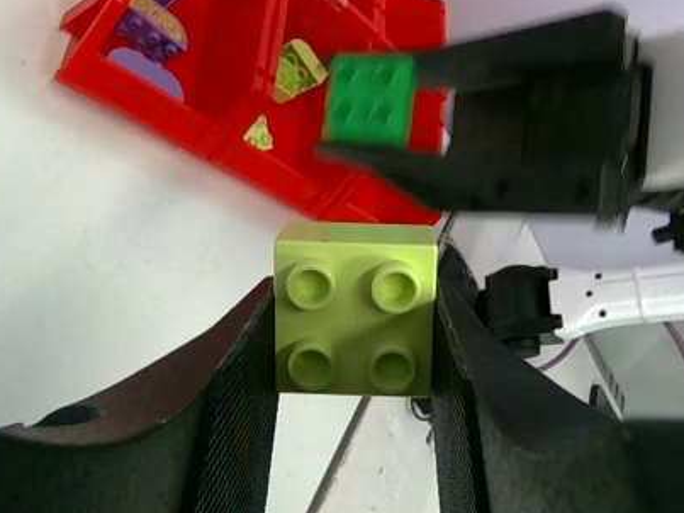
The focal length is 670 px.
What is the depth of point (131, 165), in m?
0.47
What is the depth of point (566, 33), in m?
0.25
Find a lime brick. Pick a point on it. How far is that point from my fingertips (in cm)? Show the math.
Where the fingertips would meet: pixel (356, 288), depth ≈ 14.9 cm
Lime brick: pixel (357, 333), depth ≈ 13.1 cm
Forward = object depth − fingertip depth = 13.1 − 14.9 = -1.8 cm
Right of the fingertips ≈ 0.1 cm
Down from the fingertips ≈ 0.7 cm
Distance = √(forward² + right² + down²) = √((-1.8)² + 0.1² + 0.7²) = 1.9 cm
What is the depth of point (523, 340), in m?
0.65
